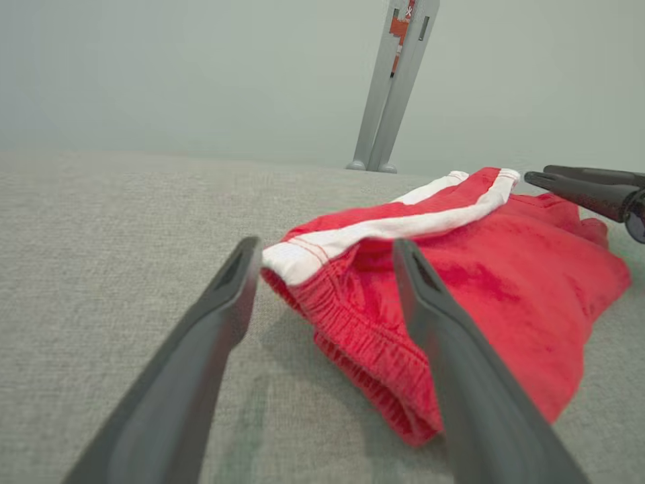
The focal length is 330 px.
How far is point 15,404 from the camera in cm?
12.4

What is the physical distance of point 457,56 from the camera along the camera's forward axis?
1.821 feet

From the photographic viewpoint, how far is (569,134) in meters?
0.688

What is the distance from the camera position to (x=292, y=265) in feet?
0.391

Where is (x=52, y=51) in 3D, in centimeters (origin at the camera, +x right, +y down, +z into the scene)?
(-41.2, -29.2, 46.7)

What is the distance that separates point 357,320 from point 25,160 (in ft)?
1.036

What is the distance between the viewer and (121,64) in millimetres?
494

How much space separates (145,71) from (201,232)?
0.442 m

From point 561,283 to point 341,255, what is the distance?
0.136 metres

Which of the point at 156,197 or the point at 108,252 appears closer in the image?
the point at 108,252

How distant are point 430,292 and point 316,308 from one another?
0.170 ft

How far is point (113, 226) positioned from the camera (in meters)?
0.210

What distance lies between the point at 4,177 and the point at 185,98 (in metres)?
0.360

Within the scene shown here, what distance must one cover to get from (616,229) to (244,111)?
0.541 m

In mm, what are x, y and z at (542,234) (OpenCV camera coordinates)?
(140, -5, 210)

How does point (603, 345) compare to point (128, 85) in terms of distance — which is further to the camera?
point (128, 85)

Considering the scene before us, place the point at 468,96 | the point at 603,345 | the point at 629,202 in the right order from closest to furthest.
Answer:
the point at 603,345 → the point at 629,202 → the point at 468,96

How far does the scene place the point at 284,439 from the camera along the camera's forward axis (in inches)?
5.20

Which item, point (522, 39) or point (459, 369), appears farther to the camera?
point (522, 39)

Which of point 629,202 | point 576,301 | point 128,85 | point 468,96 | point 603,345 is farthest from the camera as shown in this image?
point 468,96

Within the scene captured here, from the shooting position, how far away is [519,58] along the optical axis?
56.9 centimetres

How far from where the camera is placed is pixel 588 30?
0.551 meters

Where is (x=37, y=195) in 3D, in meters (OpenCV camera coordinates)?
(-0.205, -0.033, 0.226)
